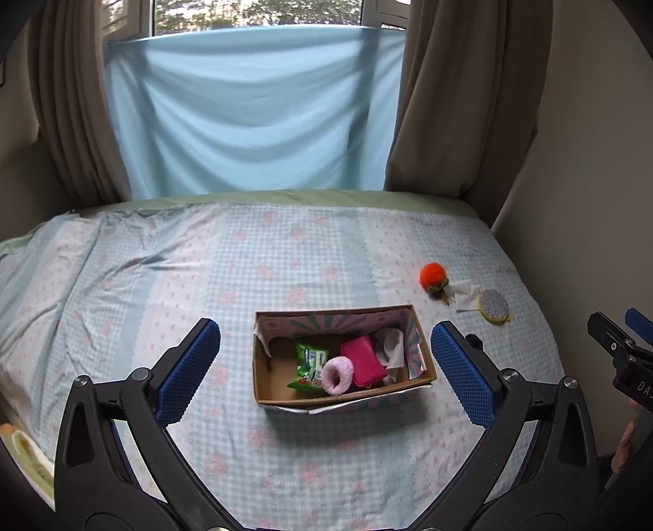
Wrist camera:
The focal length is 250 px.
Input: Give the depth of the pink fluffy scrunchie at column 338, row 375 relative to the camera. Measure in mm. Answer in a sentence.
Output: The distance from the camera to the pink fluffy scrunchie at column 338, row 375 comes out to 426mm.
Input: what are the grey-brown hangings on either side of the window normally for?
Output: They're curtains, used to block light and give privacy.
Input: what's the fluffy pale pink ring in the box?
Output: It looks like a soft hair scrunchie.
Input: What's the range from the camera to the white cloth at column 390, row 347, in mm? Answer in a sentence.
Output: The white cloth at column 390, row 347 sits 493mm from the camera.
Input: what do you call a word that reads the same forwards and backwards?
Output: It's called a palindrome, like "level".
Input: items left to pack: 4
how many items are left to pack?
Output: 4 items
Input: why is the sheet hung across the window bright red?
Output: It's not red, it's light blue.
